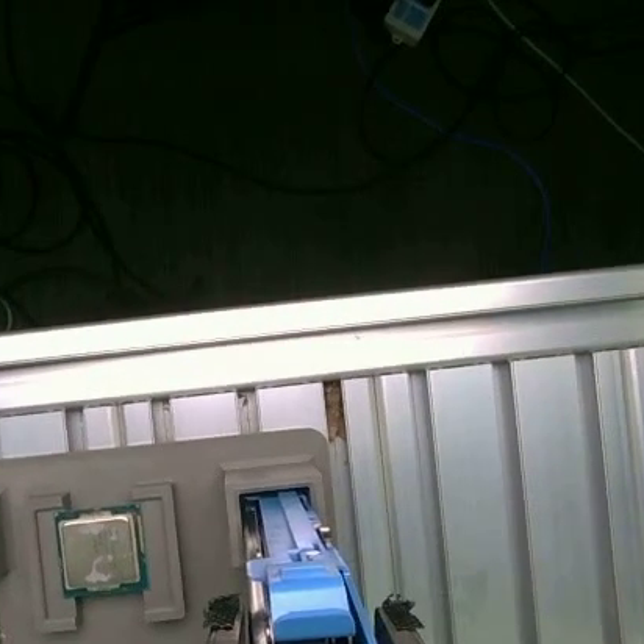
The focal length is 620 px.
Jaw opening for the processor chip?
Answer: 0.037 metres
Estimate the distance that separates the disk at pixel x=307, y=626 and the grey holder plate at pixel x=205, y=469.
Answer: 0.153 metres
